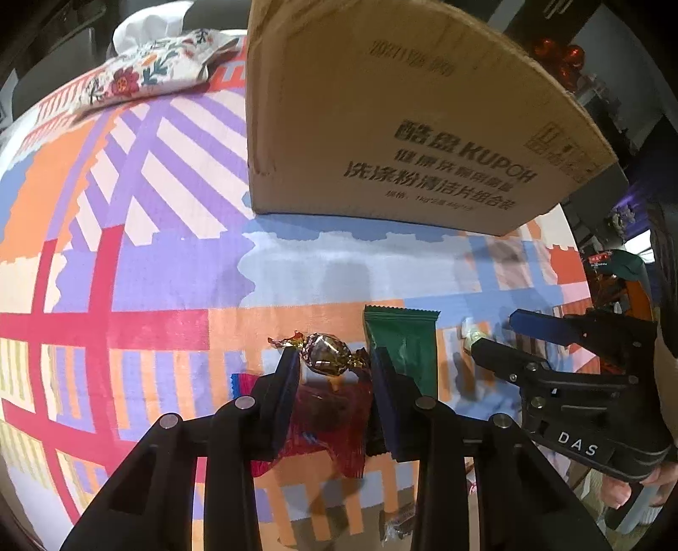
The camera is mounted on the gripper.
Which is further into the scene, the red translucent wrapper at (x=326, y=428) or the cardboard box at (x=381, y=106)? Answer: the red translucent wrapper
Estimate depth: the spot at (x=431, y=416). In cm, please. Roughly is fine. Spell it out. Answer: seven centimetres
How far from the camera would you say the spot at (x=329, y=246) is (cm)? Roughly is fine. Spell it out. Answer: eighteen centimetres
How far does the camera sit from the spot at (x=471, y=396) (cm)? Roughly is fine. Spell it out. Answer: seventeen centimetres
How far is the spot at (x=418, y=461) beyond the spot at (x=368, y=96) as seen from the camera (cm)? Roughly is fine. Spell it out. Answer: six centimetres
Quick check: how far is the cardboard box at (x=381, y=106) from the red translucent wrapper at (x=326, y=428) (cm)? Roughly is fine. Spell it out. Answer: fifteen centimetres
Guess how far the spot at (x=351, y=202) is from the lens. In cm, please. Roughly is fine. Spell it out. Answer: sixteen centimetres
